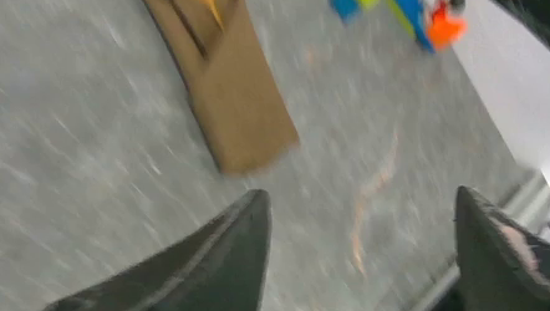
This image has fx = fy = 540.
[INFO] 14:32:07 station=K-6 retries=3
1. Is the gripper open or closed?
The gripper is open.
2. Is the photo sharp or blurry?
The photo is blurry.
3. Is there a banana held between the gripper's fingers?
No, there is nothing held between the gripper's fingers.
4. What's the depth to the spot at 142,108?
433 mm
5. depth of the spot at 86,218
386 mm
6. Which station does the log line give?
The log line gives station K-6.
